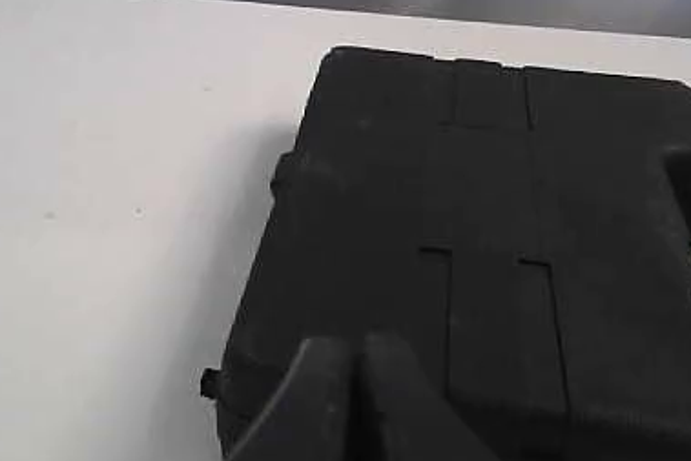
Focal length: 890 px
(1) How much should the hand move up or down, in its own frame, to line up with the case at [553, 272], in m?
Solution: 0.073 metres down
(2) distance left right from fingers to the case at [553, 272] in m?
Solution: 0.076 metres right
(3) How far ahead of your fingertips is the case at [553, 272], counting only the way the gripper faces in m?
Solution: 0.206 metres
